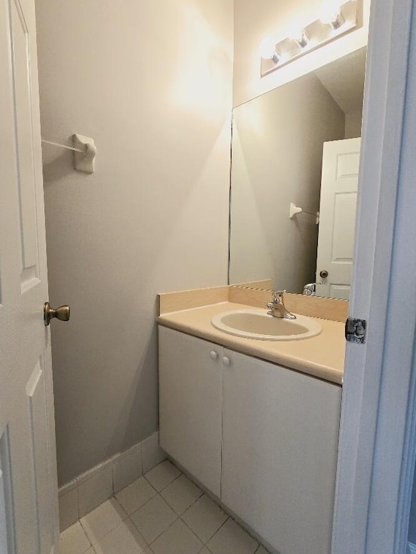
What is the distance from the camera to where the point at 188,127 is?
1.33 metres

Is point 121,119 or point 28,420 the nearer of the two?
point 28,420

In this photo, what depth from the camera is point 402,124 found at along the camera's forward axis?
1.69 feet

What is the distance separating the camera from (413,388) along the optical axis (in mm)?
561

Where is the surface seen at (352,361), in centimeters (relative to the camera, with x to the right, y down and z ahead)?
(33, 19, 61)

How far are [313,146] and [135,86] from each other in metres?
0.87

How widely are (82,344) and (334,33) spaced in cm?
167

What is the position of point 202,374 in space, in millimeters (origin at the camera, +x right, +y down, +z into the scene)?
(-23, 394, 1085)

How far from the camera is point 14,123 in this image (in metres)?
0.48

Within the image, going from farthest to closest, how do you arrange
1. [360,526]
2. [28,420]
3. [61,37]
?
[61,37] → [360,526] → [28,420]

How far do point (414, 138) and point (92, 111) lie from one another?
1037 millimetres

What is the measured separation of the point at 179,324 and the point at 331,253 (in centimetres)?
79

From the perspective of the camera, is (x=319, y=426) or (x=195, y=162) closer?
(x=319, y=426)

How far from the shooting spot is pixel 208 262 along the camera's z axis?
4.96 feet

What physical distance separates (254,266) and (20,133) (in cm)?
125

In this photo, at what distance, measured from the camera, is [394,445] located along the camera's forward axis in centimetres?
59

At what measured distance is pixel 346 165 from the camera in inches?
47.4

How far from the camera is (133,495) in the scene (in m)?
1.20

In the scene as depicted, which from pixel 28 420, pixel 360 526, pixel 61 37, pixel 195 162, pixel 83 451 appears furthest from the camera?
pixel 195 162

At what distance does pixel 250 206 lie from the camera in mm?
1571

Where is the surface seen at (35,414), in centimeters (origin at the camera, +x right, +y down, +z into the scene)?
(-38, 31, 59)

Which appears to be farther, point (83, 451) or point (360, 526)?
point (83, 451)

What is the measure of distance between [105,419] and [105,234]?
80 centimetres
